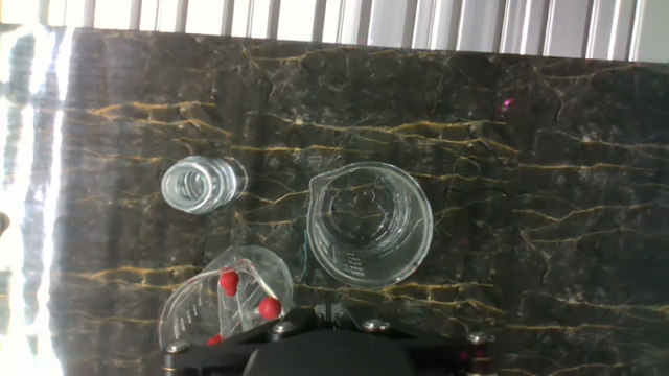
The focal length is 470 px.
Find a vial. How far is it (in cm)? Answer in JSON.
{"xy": [203, 184], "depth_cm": 34.7}
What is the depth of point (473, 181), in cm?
41.8
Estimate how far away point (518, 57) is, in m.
0.413
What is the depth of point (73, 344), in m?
0.420
